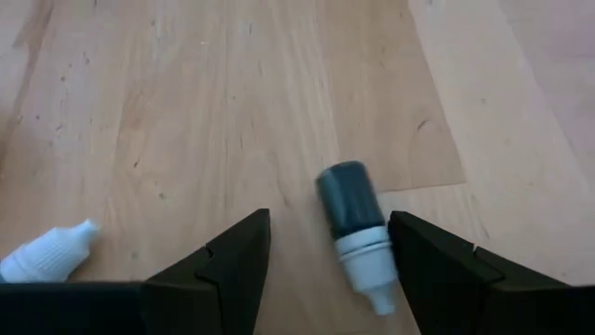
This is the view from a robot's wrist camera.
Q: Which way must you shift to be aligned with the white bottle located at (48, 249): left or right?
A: Left
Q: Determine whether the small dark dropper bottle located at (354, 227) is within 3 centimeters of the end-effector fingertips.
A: Yes
